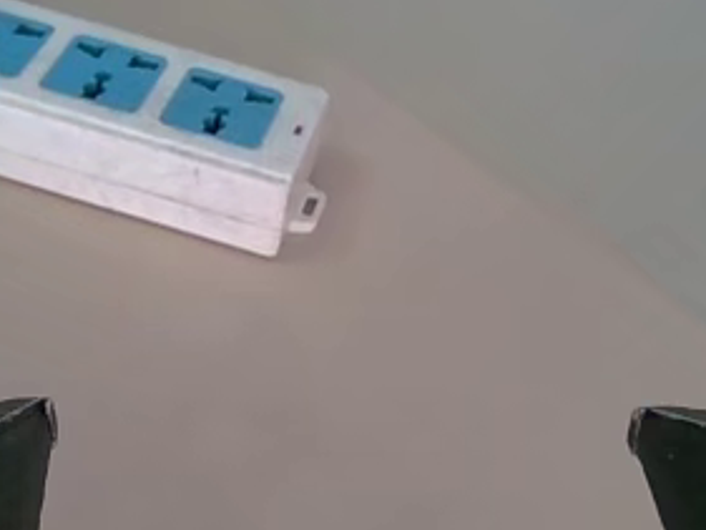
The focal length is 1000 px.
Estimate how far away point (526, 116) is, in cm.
42.2
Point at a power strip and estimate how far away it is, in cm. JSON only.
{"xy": [13, 89], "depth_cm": 31.7}
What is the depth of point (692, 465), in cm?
9.0
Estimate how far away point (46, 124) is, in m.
0.317
